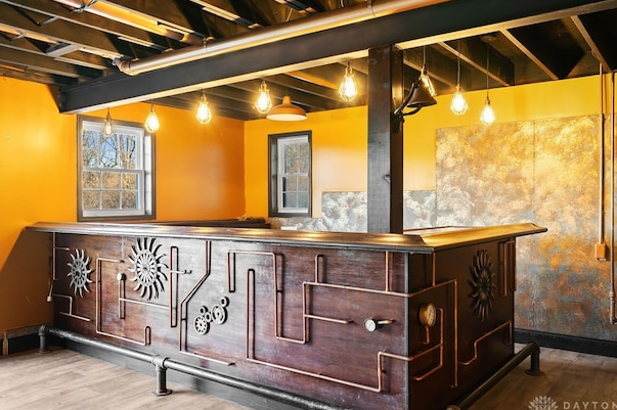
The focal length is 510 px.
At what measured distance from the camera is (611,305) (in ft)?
15.1

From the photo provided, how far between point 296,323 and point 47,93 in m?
3.74

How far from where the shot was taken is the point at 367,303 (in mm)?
2871

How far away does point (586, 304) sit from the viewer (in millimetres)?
4763

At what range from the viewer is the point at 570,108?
4.90 metres

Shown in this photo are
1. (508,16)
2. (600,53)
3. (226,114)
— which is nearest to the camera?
(508,16)

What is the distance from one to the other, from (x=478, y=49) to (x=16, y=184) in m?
4.48

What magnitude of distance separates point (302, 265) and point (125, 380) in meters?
1.88

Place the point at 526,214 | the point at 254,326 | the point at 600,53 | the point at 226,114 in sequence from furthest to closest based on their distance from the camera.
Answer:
the point at 226,114 > the point at 526,214 > the point at 600,53 > the point at 254,326

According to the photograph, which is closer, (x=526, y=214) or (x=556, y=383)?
(x=556, y=383)

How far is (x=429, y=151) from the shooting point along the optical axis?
579cm

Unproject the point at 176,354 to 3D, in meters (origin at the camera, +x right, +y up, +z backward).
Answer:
(-0.98, -1.11, -3.82)

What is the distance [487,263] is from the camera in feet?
12.0

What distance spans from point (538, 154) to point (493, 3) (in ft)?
8.92

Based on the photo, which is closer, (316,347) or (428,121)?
(316,347)

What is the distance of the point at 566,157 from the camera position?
4.87 m

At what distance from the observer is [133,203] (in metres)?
6.10

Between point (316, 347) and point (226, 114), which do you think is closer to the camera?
point (316, 347)

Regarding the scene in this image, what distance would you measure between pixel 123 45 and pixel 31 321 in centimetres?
280

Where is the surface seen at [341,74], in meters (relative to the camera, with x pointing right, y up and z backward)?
(0.32, 1.29, -5.05)

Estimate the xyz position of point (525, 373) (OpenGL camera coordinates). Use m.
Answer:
(1.74, -1.36, -4.09)

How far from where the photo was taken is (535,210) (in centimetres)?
505

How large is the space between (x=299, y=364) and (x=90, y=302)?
2.39m
